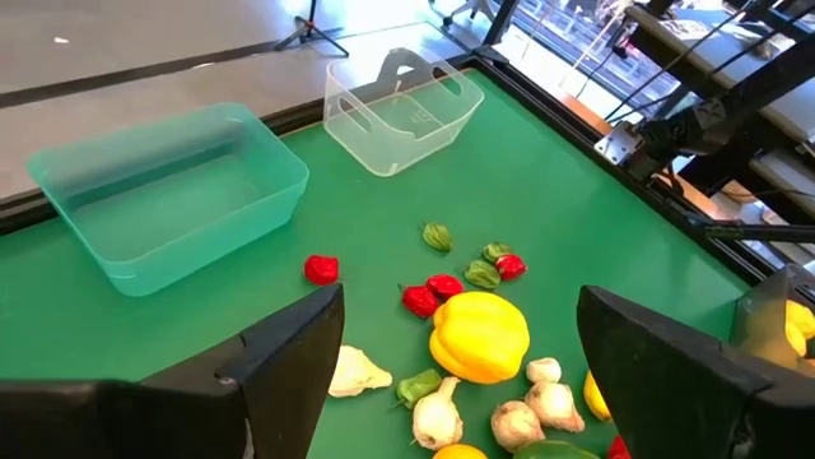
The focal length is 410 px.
Question: Is the garlic bulb at (358, 375) inside 100 millimetres of the manipulator's finger tips? (yes/no)
Answer: No

Question: Is the teal basket at (171, 190) inside 600 millimetres of the manipulator's finger tips? (yes/no)
Answer: Yes

Question: Is the red pepper at (321, 267) inside 230 millimetres of the manipulator's finger tips? (yes/no)
Answer: No

